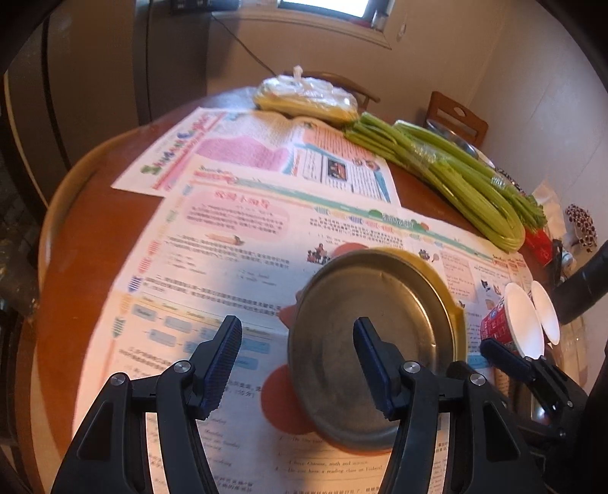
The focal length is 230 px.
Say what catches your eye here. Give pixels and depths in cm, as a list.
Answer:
- metal plate (342, 355): 13.9 cm

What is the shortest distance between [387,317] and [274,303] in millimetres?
87

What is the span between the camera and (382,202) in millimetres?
288

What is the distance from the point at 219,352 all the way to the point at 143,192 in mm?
229

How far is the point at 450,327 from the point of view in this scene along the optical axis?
0.500 feet

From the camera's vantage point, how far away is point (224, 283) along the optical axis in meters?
0.18

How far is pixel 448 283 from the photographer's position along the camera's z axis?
0.23 m

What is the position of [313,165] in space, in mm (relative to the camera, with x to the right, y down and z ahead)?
(18, -128, 300)

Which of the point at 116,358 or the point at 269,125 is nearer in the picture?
the point at 116,358

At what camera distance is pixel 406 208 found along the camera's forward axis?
298mm

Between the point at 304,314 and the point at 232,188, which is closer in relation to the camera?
the point at 304,314

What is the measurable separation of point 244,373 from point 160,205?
18.6cm

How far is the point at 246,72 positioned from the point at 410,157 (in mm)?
1078

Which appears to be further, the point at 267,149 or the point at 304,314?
the point at 267,149

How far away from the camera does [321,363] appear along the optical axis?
0.13 meters

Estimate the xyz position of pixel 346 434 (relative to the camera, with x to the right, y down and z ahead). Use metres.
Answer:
(0.027, 0.101, 0.107)

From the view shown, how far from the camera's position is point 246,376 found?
147mm

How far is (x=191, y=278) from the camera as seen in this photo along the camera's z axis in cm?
17.7
